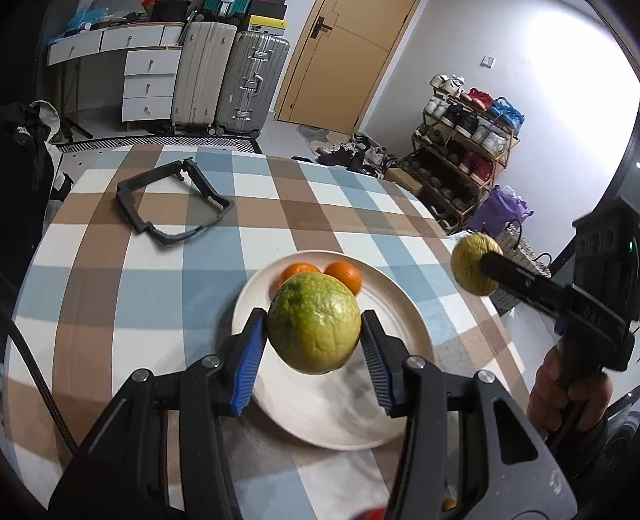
### Suppose you list the objects from nearest to farthest relative to the camera. Is the yellow-green fruit @ 467,253 listed later than the green guava @ 314,313?
yes

### With a depth crop keeping only points closer than some threshold, which of the green guava @ 314,313 or the yellow-green fruit @ 467,253 could be kept while the other is removed?
the green guava

### Suppose the camera were aimed squarely at the yellow-green fruit @ 467,253. Which way, left or right, should it pan to center the green guava @ 314,313?
left

### In a left-right mirrored copy of the photo, which side of the yellow-green fruit @ 467,253 is the green guava @ 314,313 on, right or left?
right

